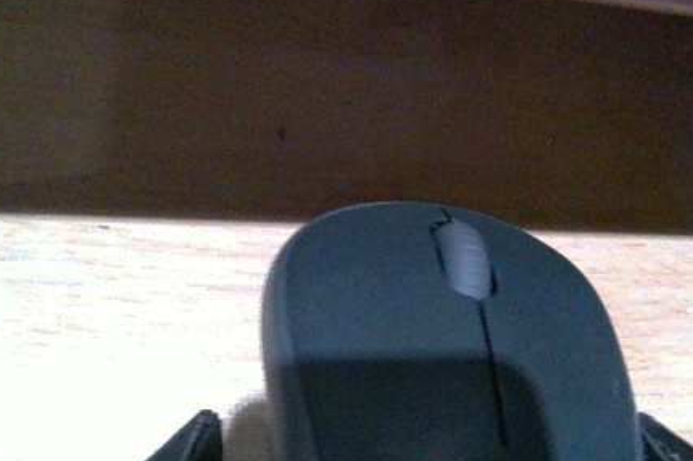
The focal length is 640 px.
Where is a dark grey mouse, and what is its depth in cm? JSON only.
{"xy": [453, 450], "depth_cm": 8.1}
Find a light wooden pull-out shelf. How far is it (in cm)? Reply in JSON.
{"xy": [12, 337], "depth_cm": 10.7}
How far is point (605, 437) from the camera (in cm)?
8.7
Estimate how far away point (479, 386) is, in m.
0.085
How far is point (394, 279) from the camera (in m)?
0.093
